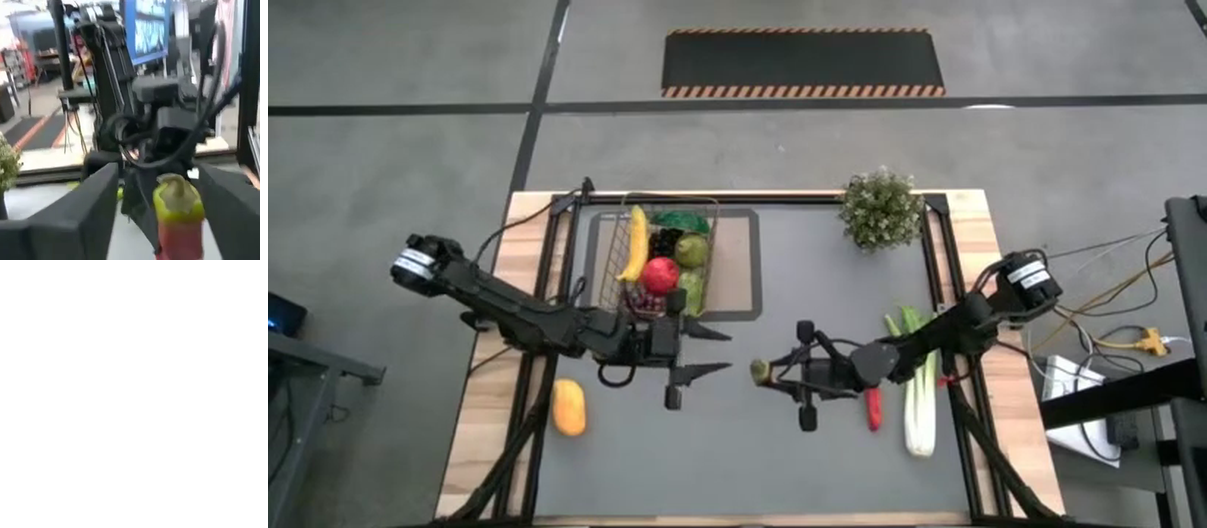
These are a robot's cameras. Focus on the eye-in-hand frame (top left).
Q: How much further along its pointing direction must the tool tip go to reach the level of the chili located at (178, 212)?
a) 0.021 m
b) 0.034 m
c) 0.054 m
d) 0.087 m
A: b) 0.034 m
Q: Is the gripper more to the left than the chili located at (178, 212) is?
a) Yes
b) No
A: a) Yes
